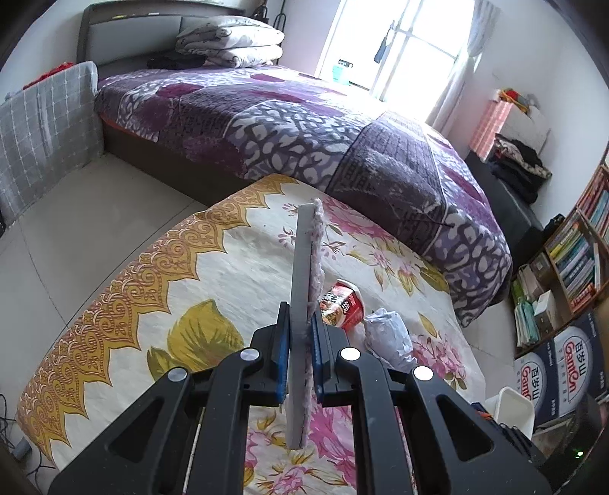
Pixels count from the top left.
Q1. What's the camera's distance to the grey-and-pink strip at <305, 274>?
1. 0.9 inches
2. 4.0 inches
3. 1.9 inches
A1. 2

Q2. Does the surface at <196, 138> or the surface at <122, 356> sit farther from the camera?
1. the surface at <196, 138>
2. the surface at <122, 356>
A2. 1

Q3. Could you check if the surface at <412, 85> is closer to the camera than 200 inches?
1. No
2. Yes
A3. 2

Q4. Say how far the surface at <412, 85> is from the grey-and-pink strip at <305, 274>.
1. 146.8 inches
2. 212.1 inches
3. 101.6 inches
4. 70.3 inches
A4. 3

